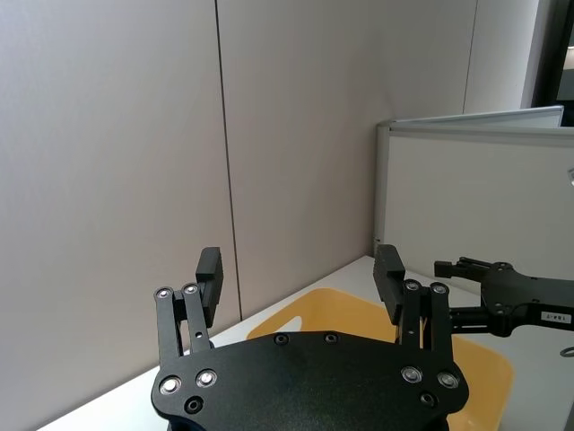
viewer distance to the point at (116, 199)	49.9 centimeters.
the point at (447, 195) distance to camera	78.3 centimeters.
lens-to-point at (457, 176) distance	75.3 centimeters.
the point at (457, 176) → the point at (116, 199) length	66.1 centimeters.
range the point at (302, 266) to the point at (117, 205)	45.0 centimeters.
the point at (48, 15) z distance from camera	39.0 centimeters.
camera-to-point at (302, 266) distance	83.0 centimeters.
